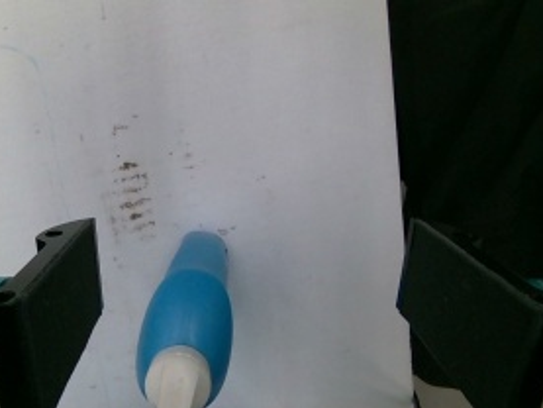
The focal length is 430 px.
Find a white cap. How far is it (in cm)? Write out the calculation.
Position in the image: (177, 381)
Edge pixels: (156, 405), (203, 358)
Span in pixels = sqrt((203 - 156)**2 + (405 - 358)**2) = 66 px
Actual span ~ 3.2 cm
Depth = focal length * actual span / span in pixels = 430 * 3.2 / 66 = 20.8 cm
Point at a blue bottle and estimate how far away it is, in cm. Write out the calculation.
Position in the image: (187, 336)
Edge pixels: (143, 323), (232, 336)
Span in pixels = sqrt((232 - 143)**2 + (336 - 323)**2) = 90 px
Actual span ~ 5.0 cm
Depth = focal length * actual span / span in pixels = 430 * 5.0 / 90 = 23.9 cm
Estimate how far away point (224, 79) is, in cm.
36.6
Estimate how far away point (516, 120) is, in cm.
36.8
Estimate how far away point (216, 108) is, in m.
0.371
